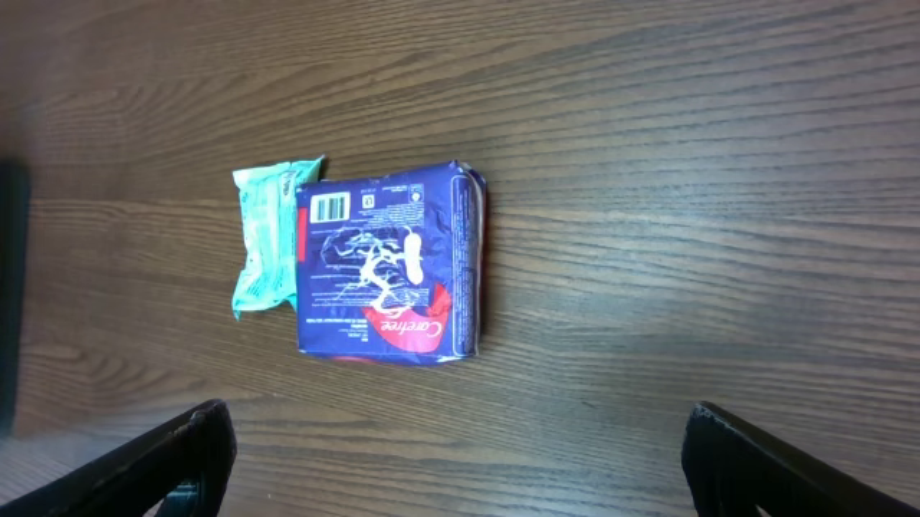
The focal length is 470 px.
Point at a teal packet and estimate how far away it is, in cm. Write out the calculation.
Pixel: (266, 184)
Endpoints: (277, 305), (278, 163)
Apparent size = √((278 − 277)² + (305 − 163)²) = 142 px
Real size ≈ 11.8 cm
Distance = focal length × real size / apparent size = 470 × 11.8 / 142 = 39.1 cm
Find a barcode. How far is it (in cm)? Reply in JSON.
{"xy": [331, 206], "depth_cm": 31.1}
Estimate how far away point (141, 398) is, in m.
0.455
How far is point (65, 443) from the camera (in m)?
0.496
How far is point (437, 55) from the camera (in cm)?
35.4
